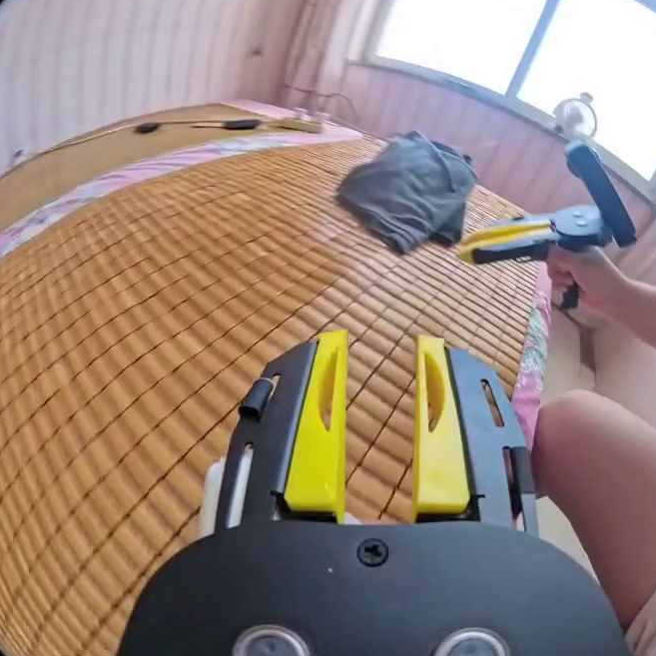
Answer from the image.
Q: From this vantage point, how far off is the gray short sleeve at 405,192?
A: 0.637 m
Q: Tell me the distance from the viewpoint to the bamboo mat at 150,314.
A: 0.374 m
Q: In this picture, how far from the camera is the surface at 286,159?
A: 0.863 m
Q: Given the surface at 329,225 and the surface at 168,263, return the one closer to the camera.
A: The surface at 168,263
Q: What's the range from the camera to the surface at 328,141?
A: 1.108 m
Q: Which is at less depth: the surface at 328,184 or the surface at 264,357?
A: The surface at 264,357
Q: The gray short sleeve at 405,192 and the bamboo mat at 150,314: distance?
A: 0.609 m
